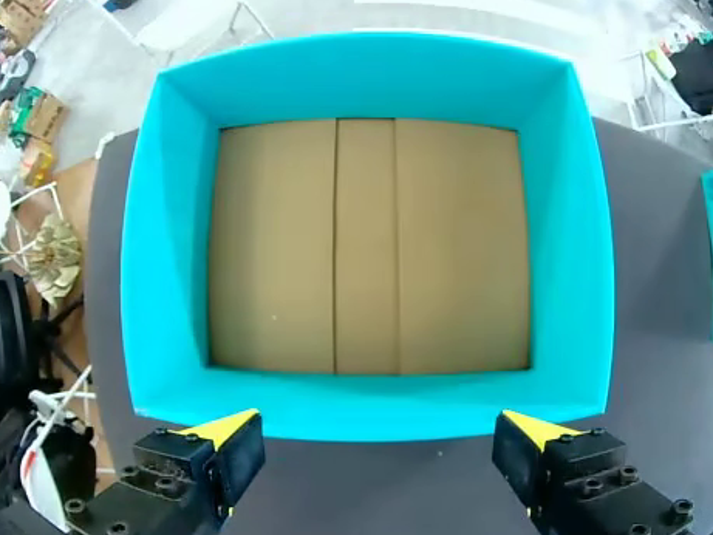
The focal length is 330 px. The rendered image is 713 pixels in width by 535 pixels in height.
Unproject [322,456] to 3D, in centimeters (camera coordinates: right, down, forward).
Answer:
(-4.2, 21.3, 32.5)

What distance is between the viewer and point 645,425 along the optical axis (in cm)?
29.5

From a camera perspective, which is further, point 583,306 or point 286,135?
point 286,135

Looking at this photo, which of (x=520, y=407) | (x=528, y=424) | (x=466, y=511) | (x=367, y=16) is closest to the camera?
(x=528, y=424)

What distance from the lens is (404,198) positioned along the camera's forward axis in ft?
1.096

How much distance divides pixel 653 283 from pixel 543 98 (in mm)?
299

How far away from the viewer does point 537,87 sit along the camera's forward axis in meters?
0.243

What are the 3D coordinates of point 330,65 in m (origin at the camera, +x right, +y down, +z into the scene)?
(-0.026, -0.179, 0.249)

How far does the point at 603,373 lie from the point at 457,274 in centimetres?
17.8

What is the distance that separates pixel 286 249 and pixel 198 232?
10.1cm

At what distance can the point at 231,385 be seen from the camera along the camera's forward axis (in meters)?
0.276

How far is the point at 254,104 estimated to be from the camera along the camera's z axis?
0.307 meters

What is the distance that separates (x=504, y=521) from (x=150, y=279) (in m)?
0.497

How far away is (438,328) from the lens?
12.66 inches

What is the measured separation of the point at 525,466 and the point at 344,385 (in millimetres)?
227

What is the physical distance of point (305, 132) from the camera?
345mm

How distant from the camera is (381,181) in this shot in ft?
1.105

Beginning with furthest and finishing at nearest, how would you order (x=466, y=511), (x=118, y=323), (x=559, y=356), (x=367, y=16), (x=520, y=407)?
(x=367, y=16) > (x=118, y=323) > (x=466, y=511) > (x=559, y=356) > (x=520, y=407)

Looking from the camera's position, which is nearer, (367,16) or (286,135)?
(286,135)

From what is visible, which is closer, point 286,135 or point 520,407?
point 520,407

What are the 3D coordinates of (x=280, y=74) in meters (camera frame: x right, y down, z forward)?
(-0.073, -0.179, 0.260)

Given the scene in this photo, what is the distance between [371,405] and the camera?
23.7 cm

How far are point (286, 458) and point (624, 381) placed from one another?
444 mm
